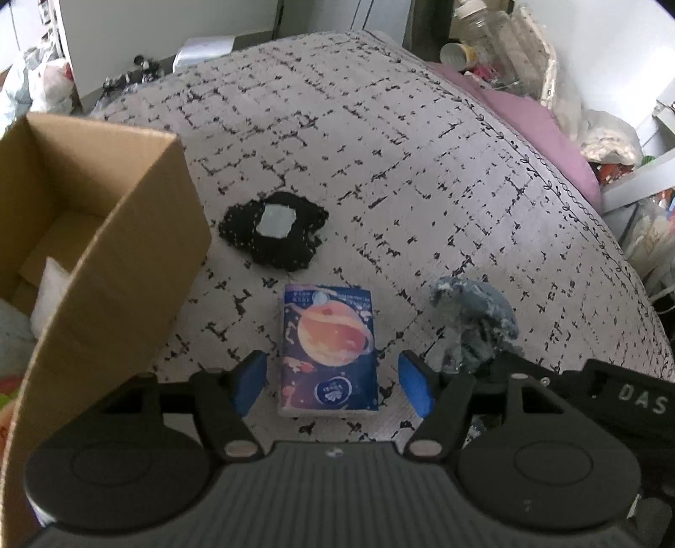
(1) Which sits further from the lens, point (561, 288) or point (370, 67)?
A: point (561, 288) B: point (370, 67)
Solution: B
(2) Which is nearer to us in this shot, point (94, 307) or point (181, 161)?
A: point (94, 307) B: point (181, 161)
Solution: A
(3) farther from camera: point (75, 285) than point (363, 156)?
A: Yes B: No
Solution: B
